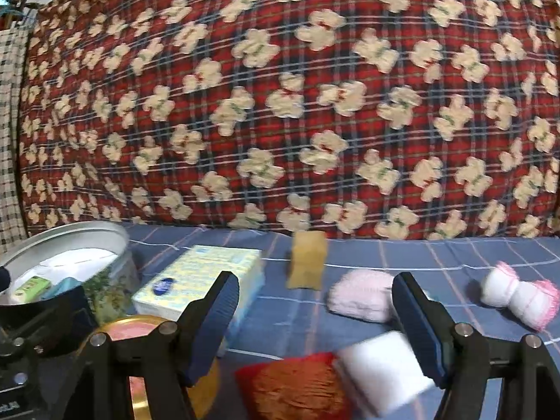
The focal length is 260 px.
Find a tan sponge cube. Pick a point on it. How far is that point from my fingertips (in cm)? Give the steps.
Where the fingertips would meet: at (316, 278), depth ≈ 12.9 cm
Tan sponge cube: at (307, 265), depth ≈ 30.3 cm
Forward = object depth - fingertip depth = 30.3 - 12.9 = 17.4 cm
Right of the fingertips ≈ -0.9 cm
Down from the fingertips ≈ 3.2 cm
Total distance = √(forward² + right² + down²) = √(17.4² + (-0.9)² + 3.2²) = 17.7 cm
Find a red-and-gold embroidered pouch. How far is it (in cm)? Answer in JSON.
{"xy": [299, 395], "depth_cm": 13.9}
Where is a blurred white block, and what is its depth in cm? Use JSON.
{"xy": [386, 375], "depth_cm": 14.8}
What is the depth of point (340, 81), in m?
0.39
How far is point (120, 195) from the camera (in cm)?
49.7
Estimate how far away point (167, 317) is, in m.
0.19
